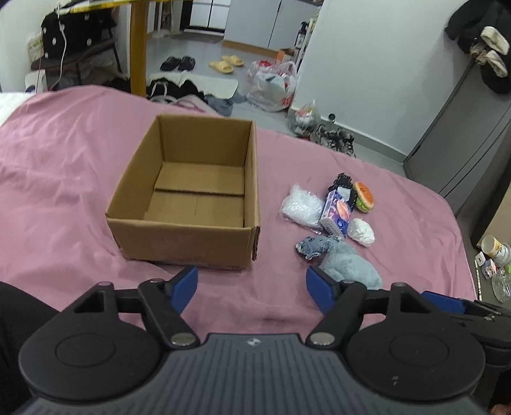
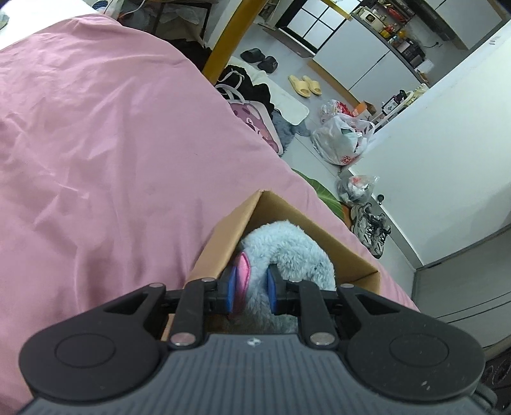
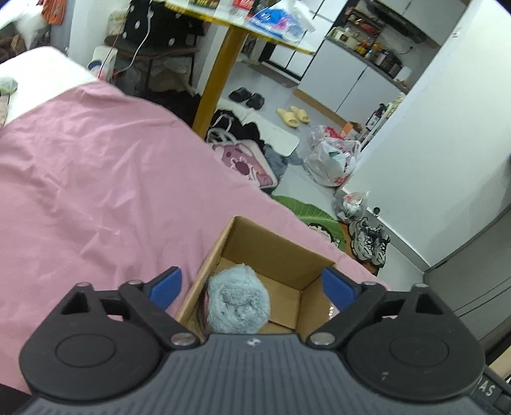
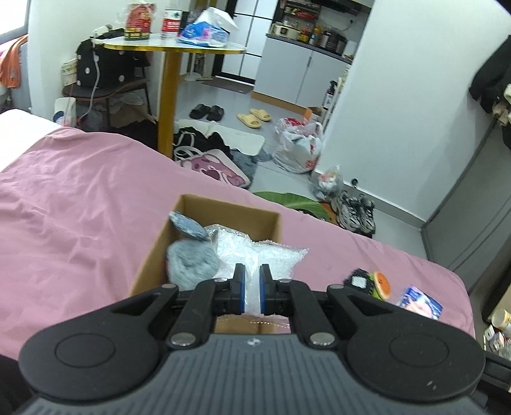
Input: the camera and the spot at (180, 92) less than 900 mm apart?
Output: Nope.
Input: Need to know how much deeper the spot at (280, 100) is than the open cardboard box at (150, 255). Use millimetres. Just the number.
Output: 2055
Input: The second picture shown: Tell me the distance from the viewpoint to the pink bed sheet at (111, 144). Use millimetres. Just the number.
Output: 234
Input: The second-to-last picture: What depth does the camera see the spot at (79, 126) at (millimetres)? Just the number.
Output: 382
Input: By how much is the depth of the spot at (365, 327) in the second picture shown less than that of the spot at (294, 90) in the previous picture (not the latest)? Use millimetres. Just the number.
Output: 2284
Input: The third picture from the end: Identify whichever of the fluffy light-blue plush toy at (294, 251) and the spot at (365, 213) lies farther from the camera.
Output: spot at (365, 213)
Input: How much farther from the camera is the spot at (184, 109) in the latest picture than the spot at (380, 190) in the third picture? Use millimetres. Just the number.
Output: 584
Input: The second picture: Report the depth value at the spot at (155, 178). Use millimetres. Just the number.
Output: 247
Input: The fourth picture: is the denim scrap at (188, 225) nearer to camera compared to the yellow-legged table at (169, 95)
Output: Yep.
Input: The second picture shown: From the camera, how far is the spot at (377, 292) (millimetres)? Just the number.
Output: 201
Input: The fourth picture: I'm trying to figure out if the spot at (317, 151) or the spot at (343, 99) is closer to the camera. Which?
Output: spot at (343, 99)
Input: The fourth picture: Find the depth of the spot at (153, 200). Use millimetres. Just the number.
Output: 433
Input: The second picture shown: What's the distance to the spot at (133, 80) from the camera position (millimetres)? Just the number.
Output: 285
